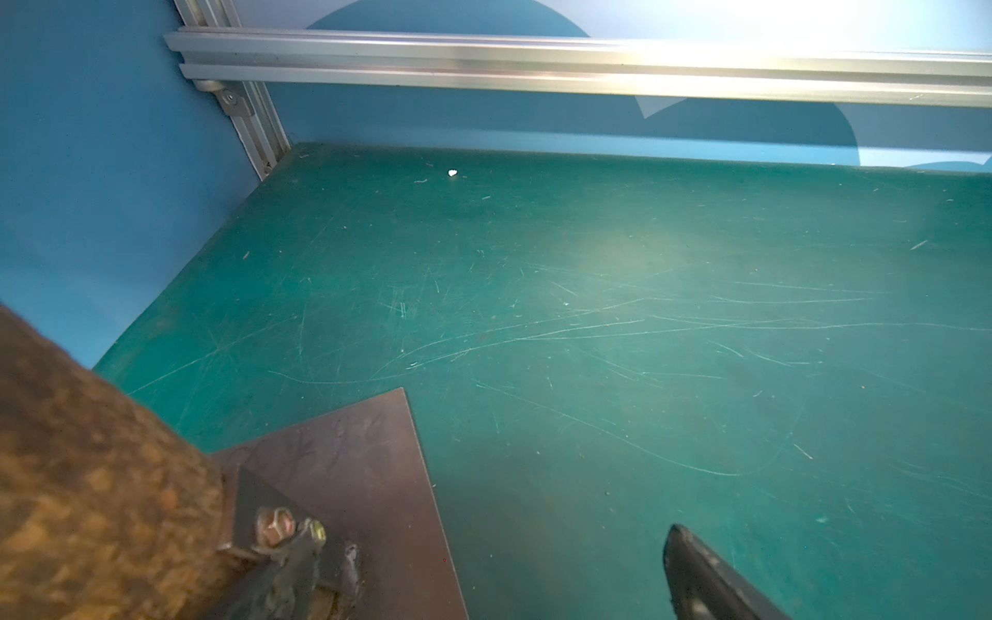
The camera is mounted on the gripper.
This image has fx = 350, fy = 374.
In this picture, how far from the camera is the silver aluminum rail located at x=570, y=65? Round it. 27 centimetres
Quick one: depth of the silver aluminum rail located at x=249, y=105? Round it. 32 centimetres
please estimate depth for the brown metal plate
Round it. 16 centimetres
